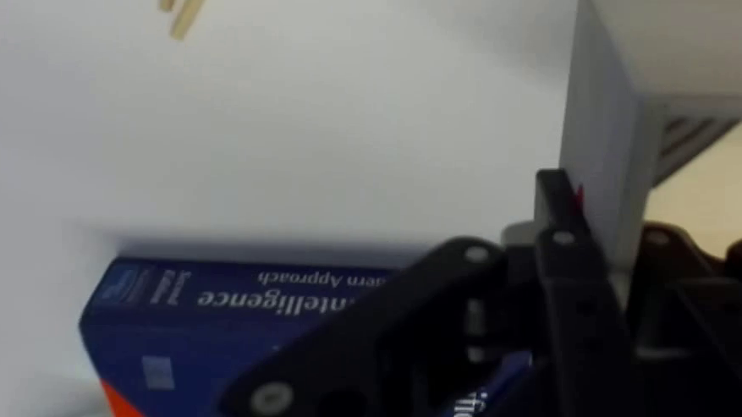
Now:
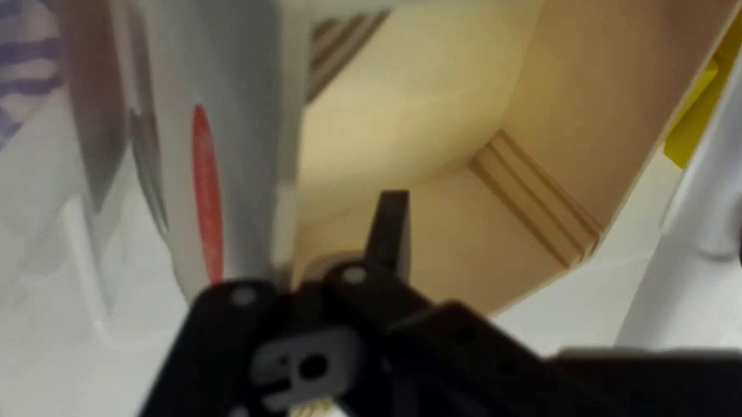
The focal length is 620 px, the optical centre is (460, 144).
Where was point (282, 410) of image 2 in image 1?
on the gripper
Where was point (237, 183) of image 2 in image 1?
moved
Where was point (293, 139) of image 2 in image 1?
moved
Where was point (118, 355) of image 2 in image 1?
out of view
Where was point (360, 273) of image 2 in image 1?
on the gripper
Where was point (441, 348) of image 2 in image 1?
on the gripper
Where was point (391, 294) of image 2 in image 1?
on the gripper
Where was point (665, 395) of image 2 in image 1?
on the gripper
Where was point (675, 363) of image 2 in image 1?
on the gripper
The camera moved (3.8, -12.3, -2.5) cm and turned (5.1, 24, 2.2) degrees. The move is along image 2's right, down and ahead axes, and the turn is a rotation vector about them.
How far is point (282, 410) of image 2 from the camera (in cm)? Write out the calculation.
Match in image 1: it moves with the camera, so can't triangulate
Estimated depth ~ 11.2 cm
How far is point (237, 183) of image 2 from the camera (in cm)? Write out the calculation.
Match in image 1: it moved, so can't triangulate
Estimated depth ~ 11.9 cm
